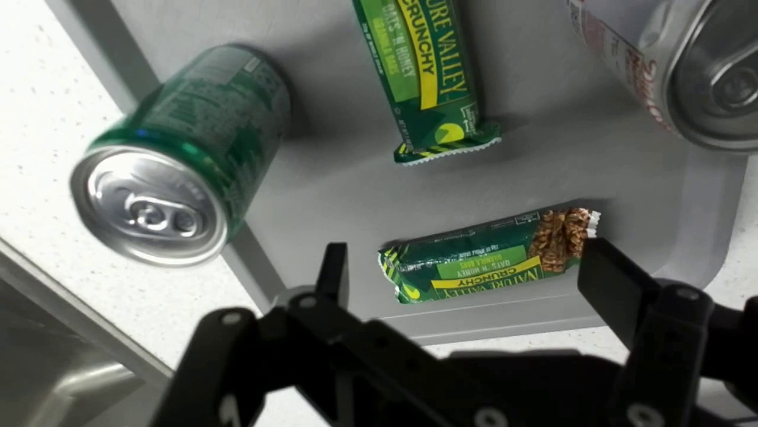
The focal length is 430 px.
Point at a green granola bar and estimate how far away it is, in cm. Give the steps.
Position in the image: (411, 27)
Edges: (383, 83), (468, 61)
Span in the image = sqrt((468 - 383)^2 + (83 - 61)^2) = 88 px
Actual span ≈ 4.0 cm
Depth = focal length * actual span / span in the image = 430 * 4.0 / 88 = 19.5 cm
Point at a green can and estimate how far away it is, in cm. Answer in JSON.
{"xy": [167, 177], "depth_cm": 14.4}
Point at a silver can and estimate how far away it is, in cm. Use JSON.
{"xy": [675, 45], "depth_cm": 10.6}
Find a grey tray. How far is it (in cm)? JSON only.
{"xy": [585, 149], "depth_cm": 23.7}
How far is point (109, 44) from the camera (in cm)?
21.4
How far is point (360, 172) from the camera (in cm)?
25.9
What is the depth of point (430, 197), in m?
0.265
